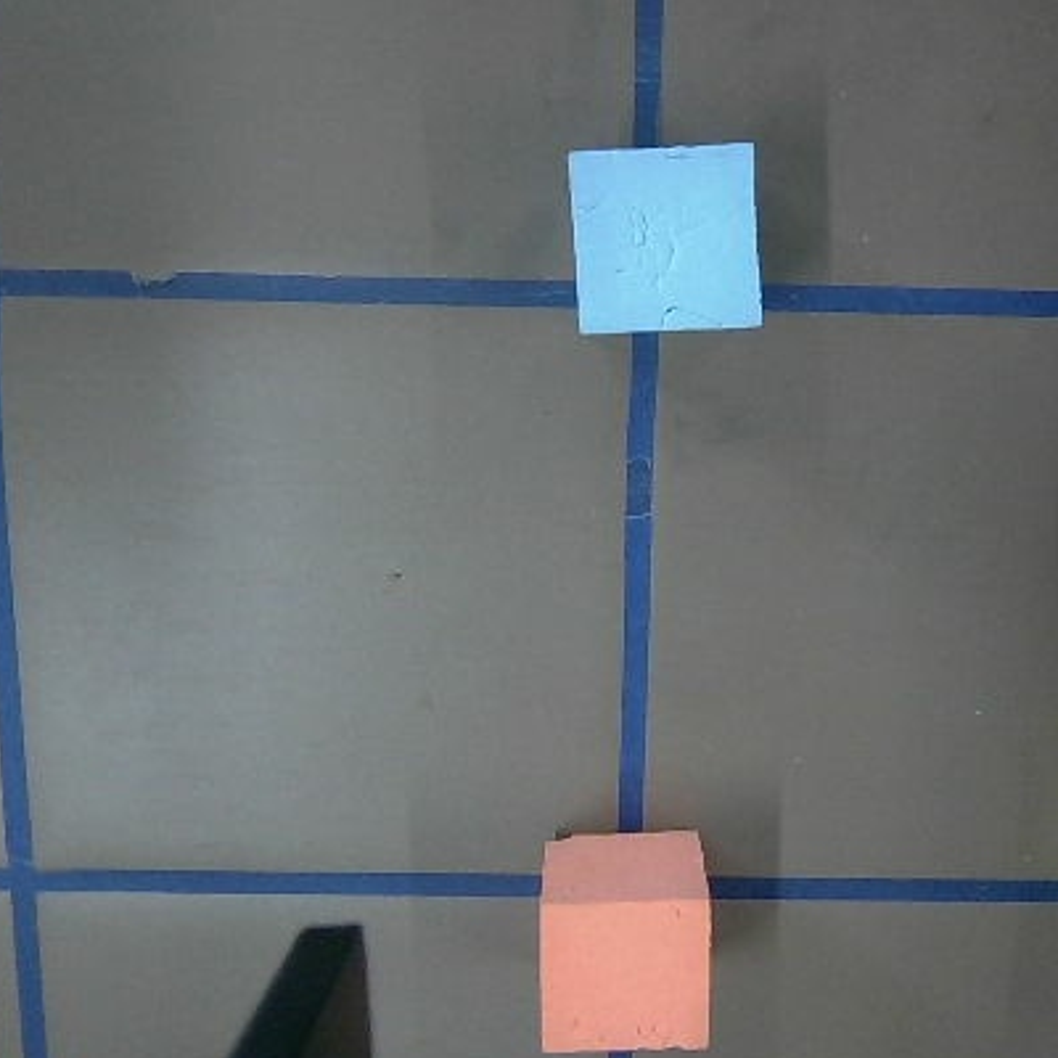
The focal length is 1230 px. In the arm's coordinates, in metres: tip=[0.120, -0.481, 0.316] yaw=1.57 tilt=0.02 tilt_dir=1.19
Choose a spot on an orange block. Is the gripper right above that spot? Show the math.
Orange block: pixel (622, 919)
Going straight down, the gripper lands at: (657, 553)
Error right in the image ≈ -0.017 m
Error up in the image ≈ -0.124 m
Image right, in the arm's axes = (cos(yaw), sin(yaw)) = (cos(1.57), sin(1.57)) = (0.001, 1.000)
Image up, in the arm's axes = (-sin(yaw), cos(yaw)) = (-1.000, 0.001)
Move = error right × image right + error up × image up = -0.017 × (0.001, 1.000) + (-0.124) × (-1.000, 0.001) = (0.124, -0.017) m
Goal = tip + move = (0.120, -0.481) + (0.124, -0.017) = (0.244, -0.498) m
Distance to move = √(0.124² + (-0.017)²) = 0.125 m
Lined up (within 0.02 m)? 0.125 ≥ 0.02, so no
